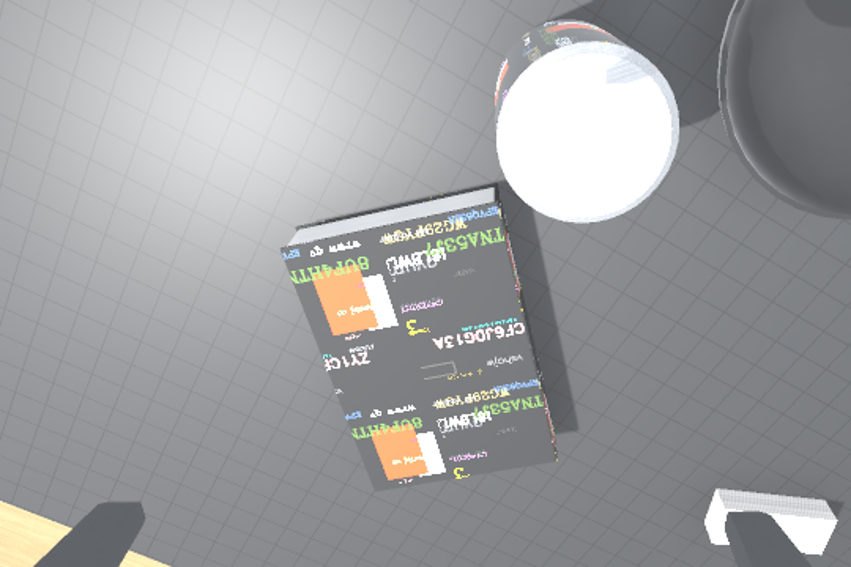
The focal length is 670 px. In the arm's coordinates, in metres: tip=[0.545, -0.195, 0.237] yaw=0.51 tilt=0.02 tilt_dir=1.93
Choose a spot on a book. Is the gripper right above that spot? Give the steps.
Book: at (426, 337)
Where the gripper would land: (475, 123)
Error right in the picture ≈ -0.030 m
Error up in the picture ≈ -0.119 m
Picture right, in the arm's axes = (cos(yaw), sin(yaw)) = (cos(0.51), sin(0.51)) = (0.873, 0.488)
Picture up, in the arm's axes = (-sin(yaw), cos(yaw)) = (-0.488, 0.873)
Move = error right × picture right + error up × picture up = -0.030 × (0.873, 0.488) + (-0.119) × (-0.488, 0.873) = (0.032, -0.119) m
Goal = tip + move = (0.545, -0.195) + (0.032, -0.119) = (0.577, -0.314) m
Distance to move = √(0.032² + (-0.119)²) = 0.123 m
Lined up (within 0.02 m)? 0.123 ≥ 0.02, so no
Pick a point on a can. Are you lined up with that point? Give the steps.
Can: at (582, 122)
Where the gripper would land: (475, 123)
Error right in the picture ≈ 0.045 m
Error up in the picture ≈ 0.025 m
Picture right, in the arm's axes = (cos(yaw), sin(yaw)) = (cos(0.51), sin(0.51)) = (0.873, 0.488)
Picture up, in the arm's axes = (-sin(yaw), cos(yaw)) = (-0.488, 0.873)
Move = error right × picture right + error up × picture up = 0.045 × (0.873, 0.488) + 0.025 × (-0.488, 0.873) = (0.027, 0.044) m
Goal = tip + move = (0.545, -0.195) + (0.027, 0.044) = (0.572, -0.151) m
Distance to move = √(0.027² + 0.044²) = 0.052 m
Lined up (within 0.02 m)? 0.052 ≥ 0.02, so no
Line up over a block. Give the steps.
Block: at (788, 511)
Where the gripper would land: (475, 123)
Error right in the picture ≈ 0.219 m
Error up in the picture ≈ -0.269 m
Picture right, in the arm's axes = (cos(yaw), sin(yaw)) = (cos(0.51), sin(0.51)) = (0.873, 0.488)
Picture up, in the arm's axes = (-sin(yaw), cos(yaw)) = (-0.488, 0.873)
Move = error right × picture right + error up × picture up = 0.219 × (0.873, 0.488) + (-0.269) × (-0.488, 0.873) = (0.322, -0.128) m
Goal = tip + move = (0.545, -0.195) + (0.322, -0.128) = (0.867, -0.323) m
Distance to move = √(0.322² + (-0.128)²) = 0.347 m
Lined up before moving (within 0.02 m)? 0.347 ≥ 0.02, so no
